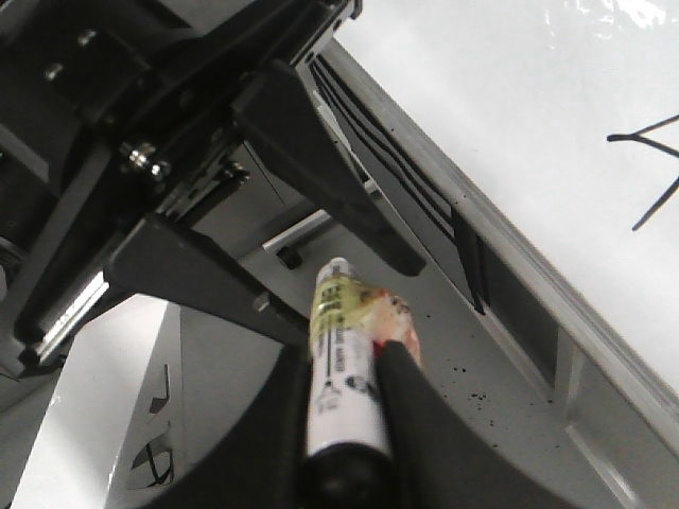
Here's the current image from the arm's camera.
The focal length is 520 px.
Input: What's the distance from my viewpoint to the spot at (484,340)? Measure in cm. No need to be exact.
Output: roughly 117 cm
Input: What's the distance from my viewpoint to the spot at (491,415)? Measure in cm. No need to be exact.
Output: roughly 112 cm
Input: What's the distance from my viewpoint to the spot at (584,85)? Measure in cm. No need to be exact.
Output: roughly 26 cm
Input: What's the distance from my viewpoint to the spot at (324,493)? Measure in cm. No need to be exact.
Output: roughly 8 cm
